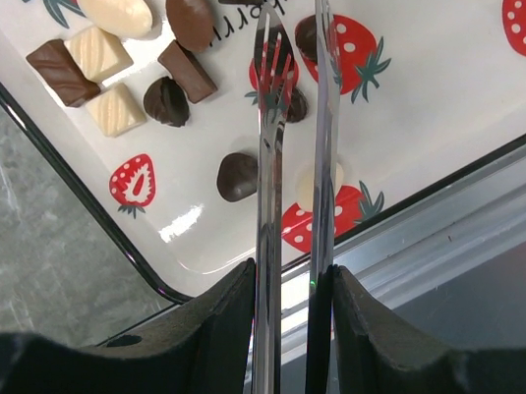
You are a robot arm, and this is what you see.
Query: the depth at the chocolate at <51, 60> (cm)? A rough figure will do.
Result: Its depth is about 22 centimetres.
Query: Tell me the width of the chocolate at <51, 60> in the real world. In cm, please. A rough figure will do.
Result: Something like 2 centimetres.
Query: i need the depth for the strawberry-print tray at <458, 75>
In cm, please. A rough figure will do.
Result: The depth is 26 centimetres.
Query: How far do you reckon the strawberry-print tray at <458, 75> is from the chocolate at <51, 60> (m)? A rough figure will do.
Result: 0.26 metres or so.
